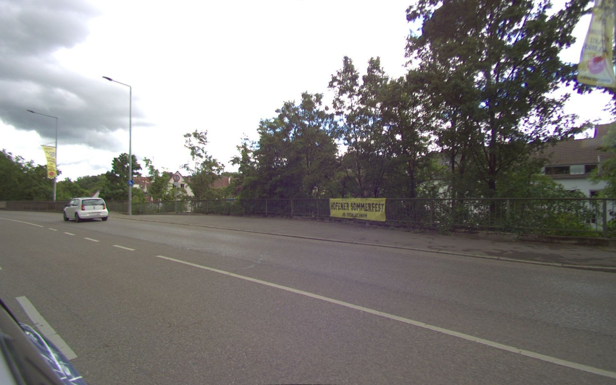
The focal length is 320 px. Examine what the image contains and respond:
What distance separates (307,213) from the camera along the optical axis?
2147cm

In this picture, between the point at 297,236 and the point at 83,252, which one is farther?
the point at 297,236

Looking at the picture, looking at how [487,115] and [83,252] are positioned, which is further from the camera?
[487,115]

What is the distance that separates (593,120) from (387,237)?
6.80 metres

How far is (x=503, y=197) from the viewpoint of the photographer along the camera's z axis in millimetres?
10147

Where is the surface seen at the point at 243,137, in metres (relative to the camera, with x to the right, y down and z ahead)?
(-4.90, -4.22, 25.97)

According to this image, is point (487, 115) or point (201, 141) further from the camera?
point (201, 141)

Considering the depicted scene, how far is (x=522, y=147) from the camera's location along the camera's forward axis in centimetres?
955

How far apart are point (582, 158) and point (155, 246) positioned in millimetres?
47945

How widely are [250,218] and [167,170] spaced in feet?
67.3

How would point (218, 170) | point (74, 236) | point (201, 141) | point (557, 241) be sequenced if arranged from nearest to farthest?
point (557, 241) → point (74, 236) → point (218, 170) → point (201, 141)

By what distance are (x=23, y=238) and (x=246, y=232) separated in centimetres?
887

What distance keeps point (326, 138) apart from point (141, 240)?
12023 millimetres

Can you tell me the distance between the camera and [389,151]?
67.7 feet

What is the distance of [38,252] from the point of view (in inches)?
359

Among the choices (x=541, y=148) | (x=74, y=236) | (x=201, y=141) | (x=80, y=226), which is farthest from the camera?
(x=201, y=141)

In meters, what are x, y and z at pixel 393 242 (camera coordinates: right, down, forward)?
(2.65, 1.47, 9.38)

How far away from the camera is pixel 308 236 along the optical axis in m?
11.1

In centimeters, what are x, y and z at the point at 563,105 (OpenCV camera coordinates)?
(852, -274, 1047)

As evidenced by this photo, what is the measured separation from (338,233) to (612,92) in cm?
966

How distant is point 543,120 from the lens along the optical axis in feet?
34.3

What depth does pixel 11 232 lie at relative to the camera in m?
15.2

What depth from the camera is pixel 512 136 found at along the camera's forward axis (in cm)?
957
